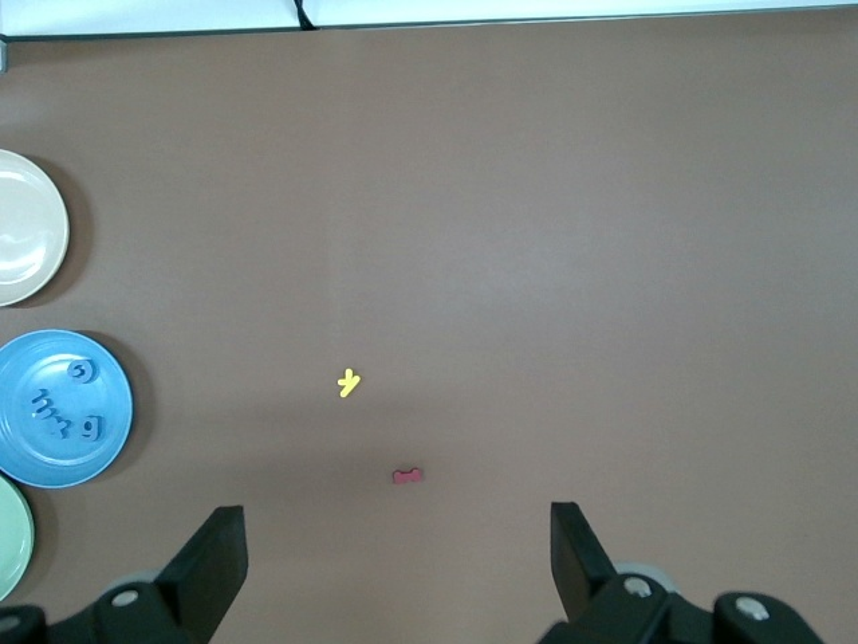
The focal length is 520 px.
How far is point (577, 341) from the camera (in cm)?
66.1
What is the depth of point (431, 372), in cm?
66.3
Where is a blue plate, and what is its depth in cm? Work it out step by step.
Position in the image: (67, 408)
Opposite edges: (66, 332), (66, 486)
Span in the image = 486 - 332 = 154 px
Actual span ~ 19.4 cm
Depth = focal length * actual span / span in the image = 520 * 19.4 / 154 = 65.5 cm
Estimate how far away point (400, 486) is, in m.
0.664
